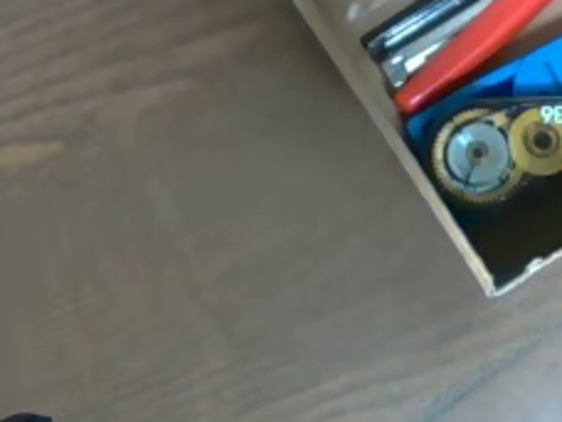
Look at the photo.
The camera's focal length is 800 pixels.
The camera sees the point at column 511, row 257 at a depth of 35.3 cm.
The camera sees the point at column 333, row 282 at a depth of 37.5 cm.
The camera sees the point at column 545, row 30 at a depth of 36.0 cm.
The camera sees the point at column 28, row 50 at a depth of 43.1 cm.
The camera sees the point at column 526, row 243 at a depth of 35.2 cm.
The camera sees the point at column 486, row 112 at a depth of 33.3 cm.
